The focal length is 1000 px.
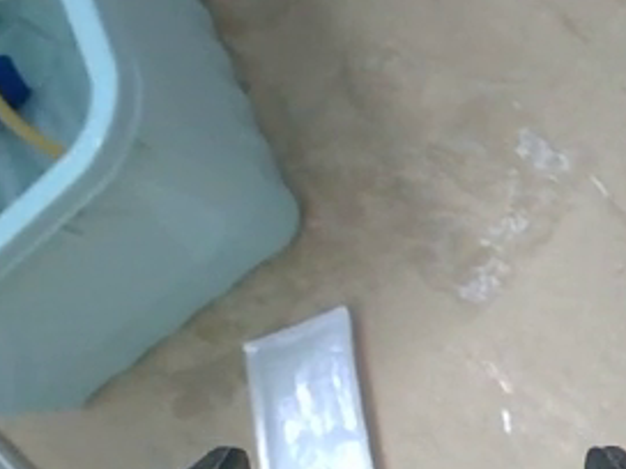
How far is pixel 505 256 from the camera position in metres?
0.404

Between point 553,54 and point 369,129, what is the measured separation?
0.089m

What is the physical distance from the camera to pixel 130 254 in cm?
39.6

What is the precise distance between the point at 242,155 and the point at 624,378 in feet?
0.599

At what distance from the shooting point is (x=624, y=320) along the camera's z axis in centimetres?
36.7

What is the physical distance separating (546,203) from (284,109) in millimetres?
148

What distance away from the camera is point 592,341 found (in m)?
0.372

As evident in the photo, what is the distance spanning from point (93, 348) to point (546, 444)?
20.7cm

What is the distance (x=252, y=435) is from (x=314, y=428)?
0.120 ft

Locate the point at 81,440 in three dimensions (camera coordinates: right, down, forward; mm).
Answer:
(-115, 104, 509)

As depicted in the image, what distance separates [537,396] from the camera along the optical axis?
37.9cm

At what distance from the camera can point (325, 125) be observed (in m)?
0.474

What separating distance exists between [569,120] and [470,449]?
13.9 cm

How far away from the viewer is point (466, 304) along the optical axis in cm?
40.7

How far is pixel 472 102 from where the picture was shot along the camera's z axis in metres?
0.432

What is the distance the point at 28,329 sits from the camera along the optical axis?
0.412m

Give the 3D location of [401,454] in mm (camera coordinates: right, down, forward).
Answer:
(37, 91, 404)

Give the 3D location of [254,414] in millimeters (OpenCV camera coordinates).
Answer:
(-26, 81, 448)
